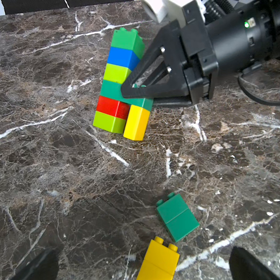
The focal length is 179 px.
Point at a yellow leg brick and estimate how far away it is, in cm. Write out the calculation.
Position in the image: (136, 122)
Edge pixels: (126, 121), (147, 126)
Span in pixels = sqrt((147 - 126)^2 + (126 - 121)^2) = 22 px
Actual span ≈ 2.8 cm
Distance = focal length * actual span / span in pixels = 179 * 2.8 / 22 = 22.8 cm
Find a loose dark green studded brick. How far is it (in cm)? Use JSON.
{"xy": [176, 216], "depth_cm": 19.6}
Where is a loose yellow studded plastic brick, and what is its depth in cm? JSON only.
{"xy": [158, 267], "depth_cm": 17.6}
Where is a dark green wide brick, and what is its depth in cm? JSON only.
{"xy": [111, 89], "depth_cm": 22.9}
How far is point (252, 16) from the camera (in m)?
0.16
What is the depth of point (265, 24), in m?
0.16
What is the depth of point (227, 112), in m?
0.27
